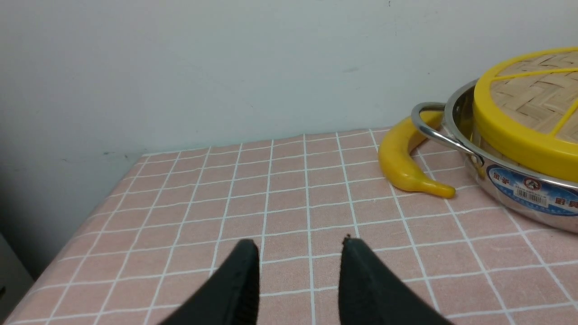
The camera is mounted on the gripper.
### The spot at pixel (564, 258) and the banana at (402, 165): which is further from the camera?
banana at (402, 165)

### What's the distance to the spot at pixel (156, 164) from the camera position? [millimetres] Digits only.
564

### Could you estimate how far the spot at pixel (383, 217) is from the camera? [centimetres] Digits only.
40.2

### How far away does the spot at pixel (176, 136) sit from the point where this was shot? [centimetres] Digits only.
59.1

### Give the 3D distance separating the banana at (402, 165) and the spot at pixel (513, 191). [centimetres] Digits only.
11.3

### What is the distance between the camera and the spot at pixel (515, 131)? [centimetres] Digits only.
34.6

